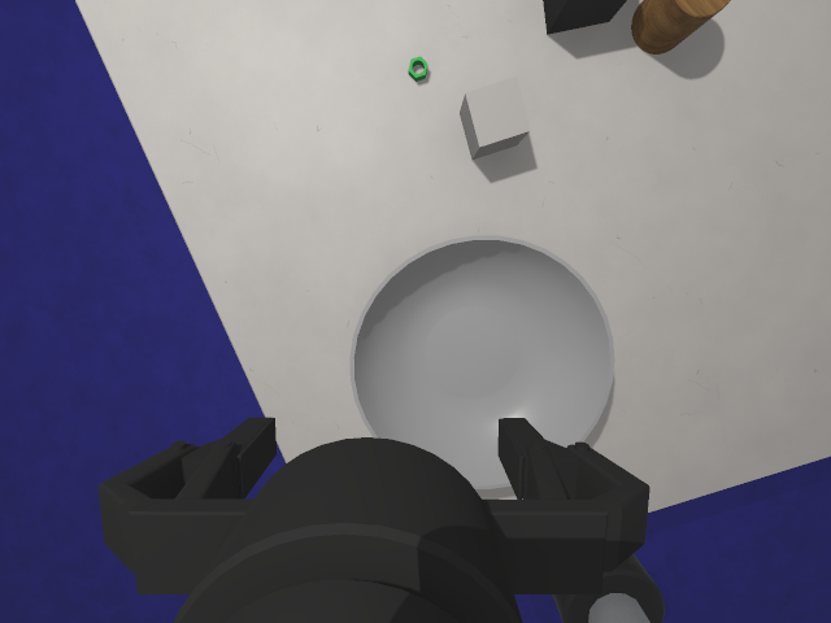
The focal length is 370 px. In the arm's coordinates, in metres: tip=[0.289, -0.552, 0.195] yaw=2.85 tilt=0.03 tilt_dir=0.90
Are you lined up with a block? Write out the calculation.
Block: at (494, 117)
Spot straight below the gripper: (401, 348)
Gap right in the picture ≈ 0.062 m
Gap up in the picture ≈ 0.166 m
Picture right, in the arm's axes = (cos(yaw), sin(yaw)) = (cos(2.85), sin(2.85)) = (-0.958, 0.287)
Picture up, in the arm's axes = (-sin(yaw), cos(yaw)) = (-0.287, -0.958)
Move = gap right × picture right + gap up × picture up = 0.062 × (-0.958, 0.287) + 0.166 × (-0.287, -0.958) = (-0.107, -0.141) m
New position = tip + move = (0.289, -0.552) + (-0.107, -0.141) = (0.182, -0.693) m
Distance to move = √((-0.107)² + (-0.141)²) = 0.177 m
Lined up (within 0.02 m)? 0.177 ≥ 0.02, so no
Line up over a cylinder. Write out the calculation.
Cylinder: at (670, 22)
Spot straight below the gripper: (401, 348)
Gap right in the picture ≈ 0.174 m
Gap up in the picture ≈ 0.224 m
Picture right, in the arm's axes = (cos(yaw), sin(yaw)) = (cos(2.85), sin(2.85)) = (-0.958, 0.287)
Picture up, in the arm's axes = (-sin(yaw), cos(yaw)) = (-0.287, -0.958)
Move = gap right × picture right + gap up × picture up = 0.174 × (-0.958, 0.287) + 0.224 × (-0.287, -0.958) = (-0.231, -0.165) m
New position = tip + move = (0.289, -0.552) + (-0.231, -0.165) = (0.058, -0.717) m
Distance to move = √((-0.231)² + (-0.165)²) = 0.284 m
Lined up to begin with (within 0.02 m)? 0.284 ≥ 0.02, so no
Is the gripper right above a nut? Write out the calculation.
Nut: at (418, 62)
Spot straight below the gripper: (401, 348)
Gap right in the picture ≈ 0.011 m
Gap up in the picture ≈ 0.213 m
Picture right, in the arm's axes = (cos(yaw), sin(yaw)) = (cos(2.85), sin(2.85)) = (-0.958, 0.287)
Picture up, in the arm's axes = (-sin(yaw), cos(yaw)) = (-0.287, -0.958)
Move = gap right × picture right + gap up × picture up = 0.011 × (-0.958, 0.287) + 0.213 × (-0.287, -0.958) = (-0.072, -0.201) m
New position = tip + move = (0.289, -0.552) + (-0.072, -0.201) = (0.217, -0.753) m
Distance to move = √((-0.072)² + (-0.201)²) = 0.214 m
Lined up (within 0.02 m)? 0.214 ≥ 0.02, so no
